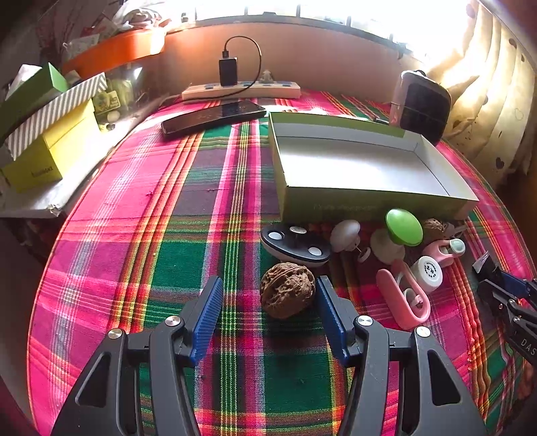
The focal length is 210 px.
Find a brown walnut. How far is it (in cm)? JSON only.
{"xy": [287, 290], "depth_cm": 9.7}
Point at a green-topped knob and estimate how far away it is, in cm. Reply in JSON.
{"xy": [402, 226], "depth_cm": 12.2}
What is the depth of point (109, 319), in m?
0.100
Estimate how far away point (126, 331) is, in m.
0.098
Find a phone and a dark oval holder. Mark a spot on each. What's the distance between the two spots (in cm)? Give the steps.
Phone: at (214, 115), depth ≈ 26.9 cm
Dark oval holder: at (295, 246), depth ≈ 12.1 cm
Difference in the image plane ≈ 20.3 cm
Depth difference = 26.9 − 12.1 = 14.8 cm
Distance = √(difference in the image plane² + depth difference²) = √(20.3² + 14.8²) = 25.1 cm
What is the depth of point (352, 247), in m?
0.129
